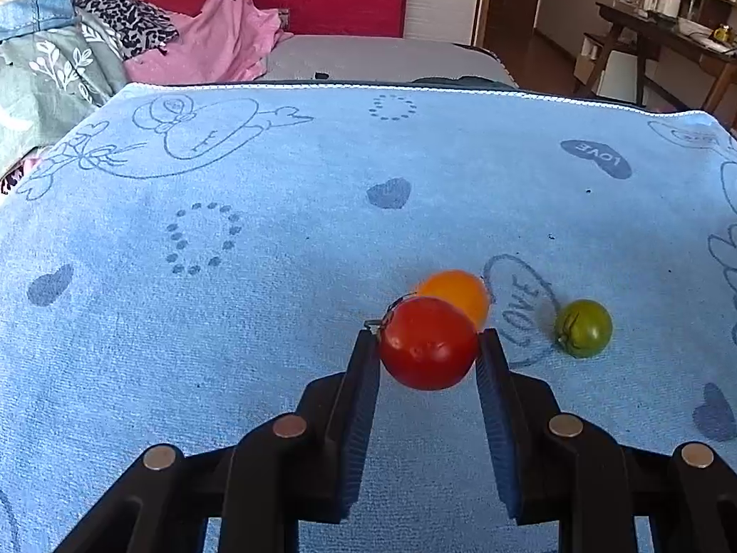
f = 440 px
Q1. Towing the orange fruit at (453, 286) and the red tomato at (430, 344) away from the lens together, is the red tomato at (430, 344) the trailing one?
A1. yes

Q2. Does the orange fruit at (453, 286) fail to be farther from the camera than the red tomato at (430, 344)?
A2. no

